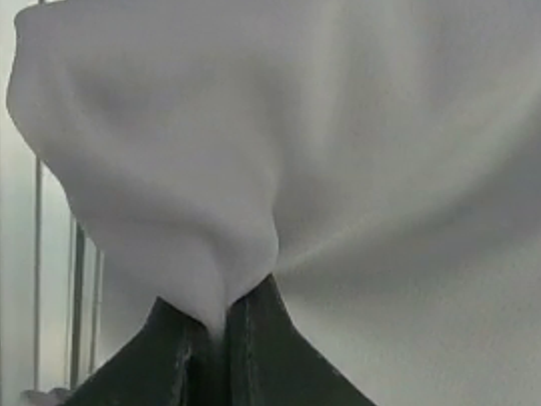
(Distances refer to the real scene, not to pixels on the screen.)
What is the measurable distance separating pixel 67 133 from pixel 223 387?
62mm

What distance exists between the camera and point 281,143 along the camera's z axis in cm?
14.1

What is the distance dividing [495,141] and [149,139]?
0.217 feet

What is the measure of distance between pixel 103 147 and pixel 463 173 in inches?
2.73

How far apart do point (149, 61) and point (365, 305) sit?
0.067 meters

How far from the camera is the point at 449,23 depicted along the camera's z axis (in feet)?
0.460

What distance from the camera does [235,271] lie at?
131 millimetres

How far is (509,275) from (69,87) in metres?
0.095

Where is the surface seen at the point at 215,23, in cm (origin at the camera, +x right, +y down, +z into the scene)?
(-1.0, -3.1, 13.5)

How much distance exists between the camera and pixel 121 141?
0.436ft

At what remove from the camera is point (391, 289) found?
163 mm

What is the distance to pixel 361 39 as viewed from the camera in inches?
5.44

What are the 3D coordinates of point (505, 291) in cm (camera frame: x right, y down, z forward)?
(4.8, 1.8, 16.5)

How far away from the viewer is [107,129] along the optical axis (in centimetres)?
13.3

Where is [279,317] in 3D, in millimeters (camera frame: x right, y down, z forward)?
(1, 16, 111)

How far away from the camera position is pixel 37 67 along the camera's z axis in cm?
13.2

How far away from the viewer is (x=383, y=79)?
0.142 m
